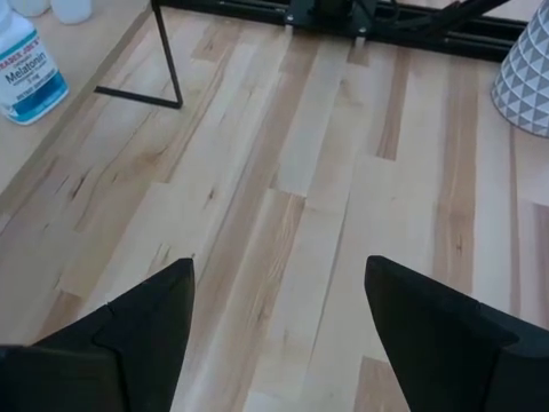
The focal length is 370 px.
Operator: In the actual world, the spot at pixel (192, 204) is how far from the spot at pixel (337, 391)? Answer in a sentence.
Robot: The spot at pixel (337, 391) lies at a distance from the spot at pixel (192, 204) of about 23.7 cm.
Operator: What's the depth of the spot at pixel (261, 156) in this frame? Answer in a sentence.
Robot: In camera coordinates, the spot at pixel (261, 156) has a depth of 45.0 cm.
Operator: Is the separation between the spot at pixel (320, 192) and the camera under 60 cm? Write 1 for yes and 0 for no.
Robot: 1
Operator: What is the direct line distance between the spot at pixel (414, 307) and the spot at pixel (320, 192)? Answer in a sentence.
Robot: The distance separating the spot at pixel (414, 307) and the spot at pixel (320, 192) is roughly 34.6 cm.
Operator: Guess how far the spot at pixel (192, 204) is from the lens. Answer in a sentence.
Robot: The spot at pixel (192, 204) sits 41.1 cm from the camera.
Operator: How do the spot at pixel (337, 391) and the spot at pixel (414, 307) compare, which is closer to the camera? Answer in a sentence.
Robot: Between the spot at pixel (414, 307) and the spot at pixel (337, 391), the nearer to the camera turns out to be the spot at pixel (414, 307).
